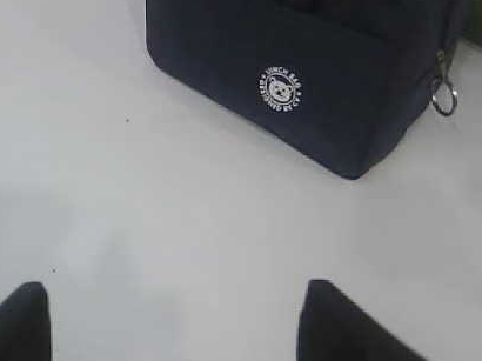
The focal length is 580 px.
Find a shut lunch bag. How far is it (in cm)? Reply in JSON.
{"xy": [315, 13], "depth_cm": 36.3}
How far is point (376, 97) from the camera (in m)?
0.37
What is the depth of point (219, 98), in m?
0.47
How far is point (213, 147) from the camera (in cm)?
45.0
